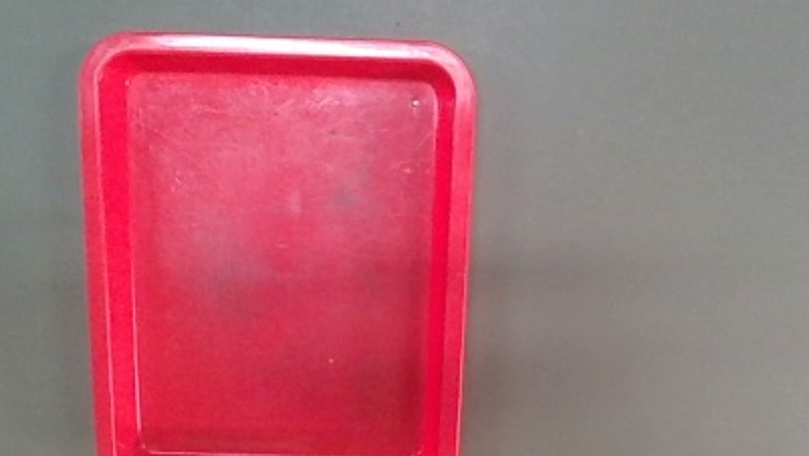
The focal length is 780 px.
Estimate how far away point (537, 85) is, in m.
0.553
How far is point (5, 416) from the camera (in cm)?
59.5
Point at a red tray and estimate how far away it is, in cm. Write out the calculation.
Location: (277, 277)
Edge pixels: (87, 266), (468, 272)
Size in pixels = √((468 − 87)² + (272 − 266)²) = 381 px
Physical size ≈ 26.7 cm
Distance from the camera = focal length × physical size ÷ size in pixels = 780 × 26.7 ÷ 381 = 54.7 cm
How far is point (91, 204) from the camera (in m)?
0.535
